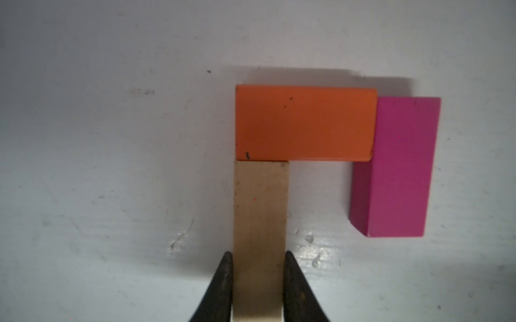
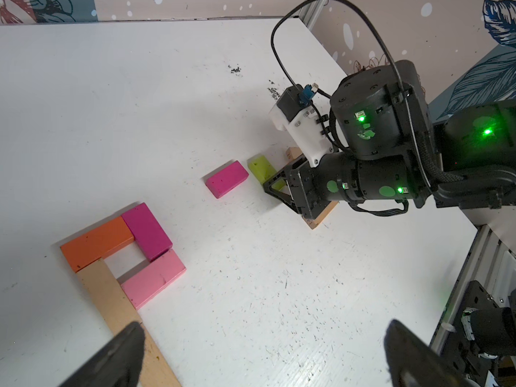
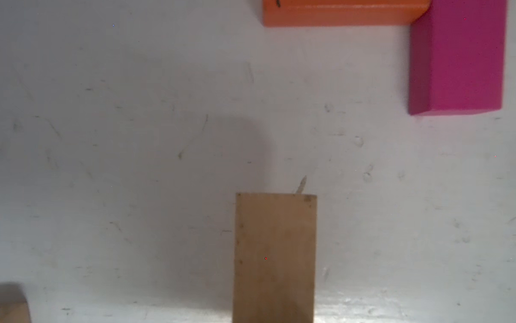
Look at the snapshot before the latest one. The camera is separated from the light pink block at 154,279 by 26.4 centimetres.
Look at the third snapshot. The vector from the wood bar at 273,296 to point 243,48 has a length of 8.7 centimetres.
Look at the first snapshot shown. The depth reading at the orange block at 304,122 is 7.6 centimetres.
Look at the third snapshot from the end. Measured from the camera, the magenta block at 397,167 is 8.0 centimetres away.
